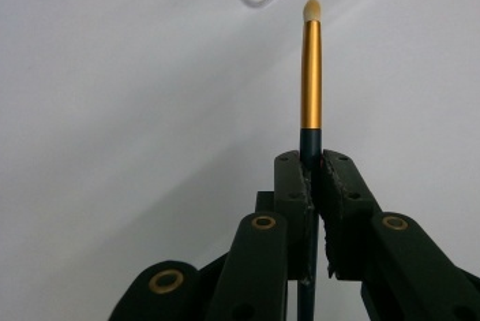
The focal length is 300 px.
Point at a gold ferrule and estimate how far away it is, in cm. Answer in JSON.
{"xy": [311, 33], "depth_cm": 8.8}
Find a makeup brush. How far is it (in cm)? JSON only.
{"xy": [310, 142], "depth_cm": 8.9}
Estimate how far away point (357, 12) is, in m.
0.188
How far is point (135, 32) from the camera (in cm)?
17.1
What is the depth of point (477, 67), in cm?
18.8
